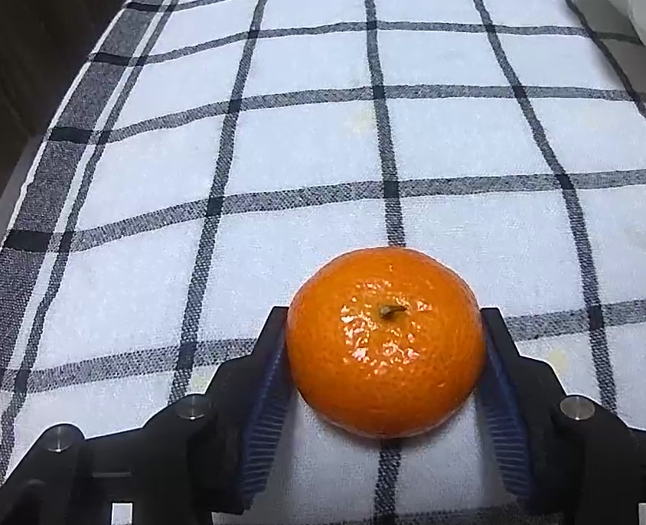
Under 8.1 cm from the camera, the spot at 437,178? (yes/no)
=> No
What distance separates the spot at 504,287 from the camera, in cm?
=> 13.4 cm
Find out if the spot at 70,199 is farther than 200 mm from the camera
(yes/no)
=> No
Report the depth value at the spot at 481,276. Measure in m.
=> 0.137 m
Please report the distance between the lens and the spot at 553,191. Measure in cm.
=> 15.0 cm
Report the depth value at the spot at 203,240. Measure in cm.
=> 15.4 cm
